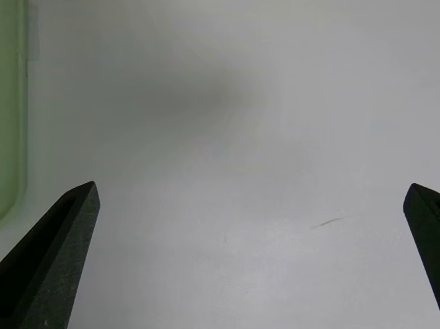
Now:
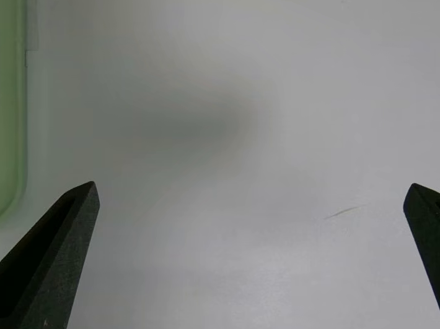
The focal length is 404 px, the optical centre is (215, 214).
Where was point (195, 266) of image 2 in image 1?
[187, 266]
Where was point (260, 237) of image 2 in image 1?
[249, 241]
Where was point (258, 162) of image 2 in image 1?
[249, 170]
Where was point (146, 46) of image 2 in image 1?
[143, 56]
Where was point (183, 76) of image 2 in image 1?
[178, 86]
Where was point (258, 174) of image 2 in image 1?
[249, 181]
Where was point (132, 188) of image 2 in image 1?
[128, 193]
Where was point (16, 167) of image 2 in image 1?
[17, 172]
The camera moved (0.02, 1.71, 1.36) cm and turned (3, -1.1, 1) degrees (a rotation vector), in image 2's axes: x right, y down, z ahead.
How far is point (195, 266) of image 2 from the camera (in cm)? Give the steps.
Match in image 1: (187, 266)
Lens distortion: small
With the camera's turn undone = (187, 266) rotated by (-3, 1.1, -1) degrees = (196, 288)
Disparity in y = 288 − 266 = 22 px
Pixels from centre = 288 − 214 = 74 px
Depth = (focal length × move down − pixels from centre × move ahead) ÷ disparity = (404 × 1.71 − 74 × 1.36) ÷ 22 = (690.84 − 100.64) ÷ 22 = 590.2 ÷ 22 = 26.8 cm
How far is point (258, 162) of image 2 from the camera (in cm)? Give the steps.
Match in image 1: (249, 170)
Lens distortion: small
With the camera's turn undone = (249, 170) rotated by (-3, 1.1, -1) degrees = (256, 191)
Disparity in y = 191 − 162 = 29 px
Pixels from centre = 191 − 214 = -23 px
Depth = (focal length × move down − pixels from centre × move ahead) ÷ disparity = (404 × 1.71 − (-23) × 1.36) ÷ 29 = (690.84 − (-31.28)) ÷ 29 = 722.12 ÷ 29 = 24.9 cm
